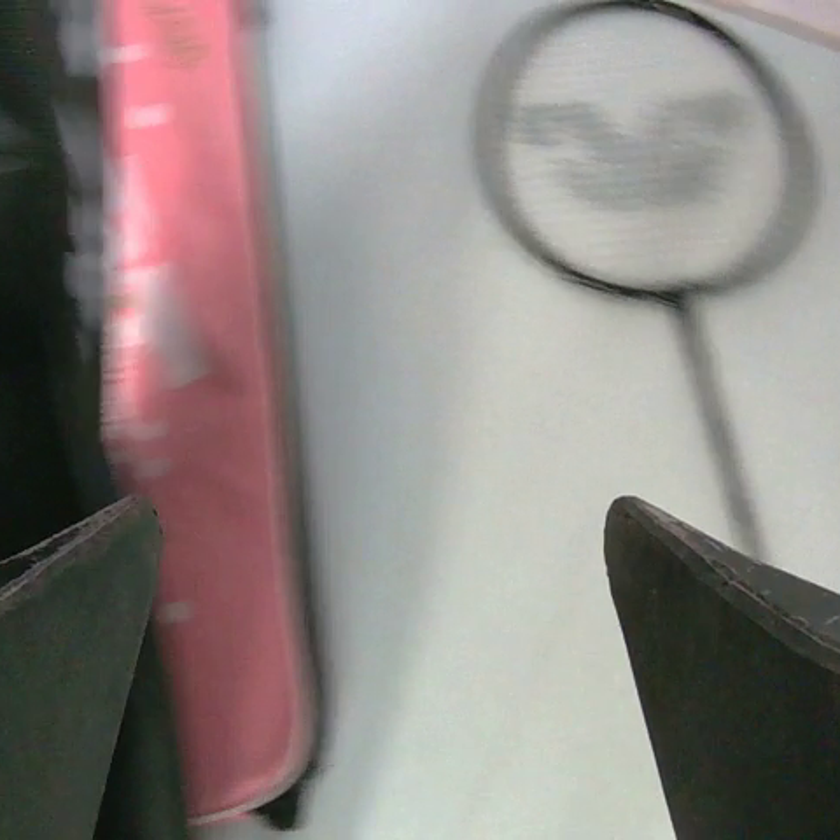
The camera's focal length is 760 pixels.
Input: If the gripper stays where it is, which is farther from its fingertips, the pink bag near column 198, row 419 or the thin dark shaft near column 693, row 340?
Output: The thin dark shaft.
Input: Does the black racket near column 646, row 153 fall inside a 24in radius around the gripper's fingertips?
Output: Yes.
